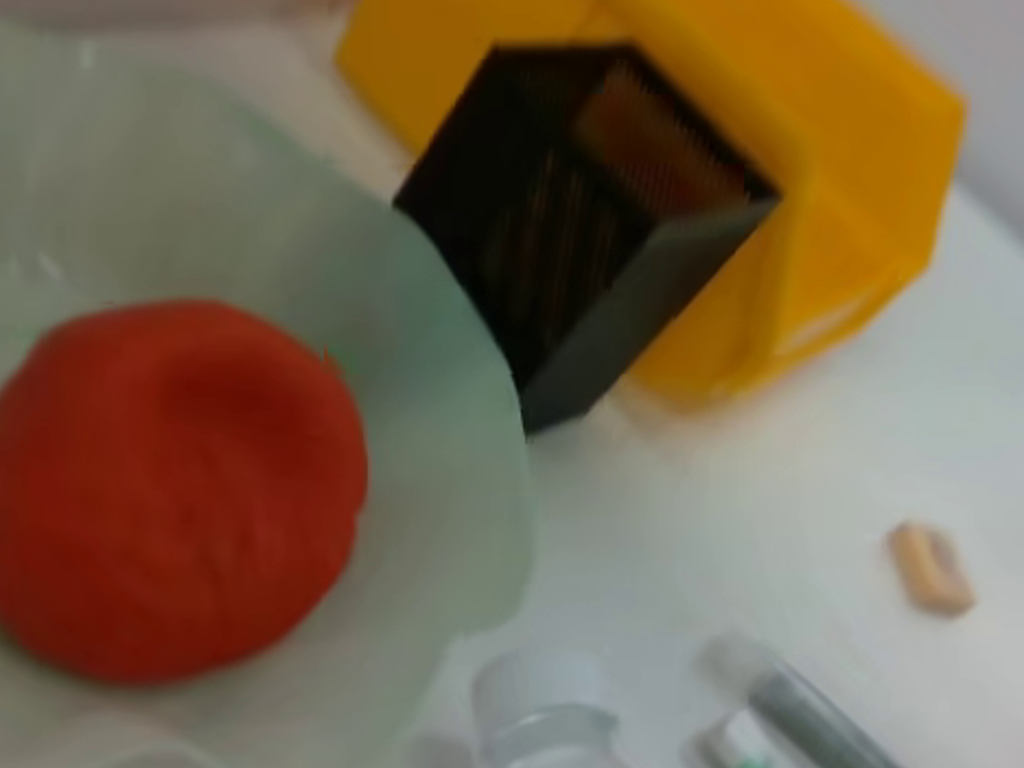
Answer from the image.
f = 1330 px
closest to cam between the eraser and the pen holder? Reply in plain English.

The pen holder, I think.

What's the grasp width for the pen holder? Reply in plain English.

I'd estimate 9.5 centimeters.

